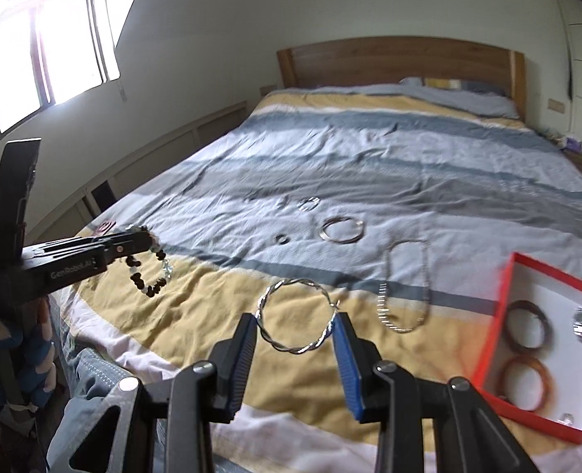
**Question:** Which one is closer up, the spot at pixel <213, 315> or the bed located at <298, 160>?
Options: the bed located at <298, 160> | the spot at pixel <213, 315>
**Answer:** the spot at pixel <213, 315>

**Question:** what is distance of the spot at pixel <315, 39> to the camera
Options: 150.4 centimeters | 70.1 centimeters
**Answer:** 150.4 centimeters

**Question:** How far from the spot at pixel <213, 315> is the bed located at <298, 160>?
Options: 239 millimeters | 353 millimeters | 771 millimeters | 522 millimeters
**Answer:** 522 millimeters

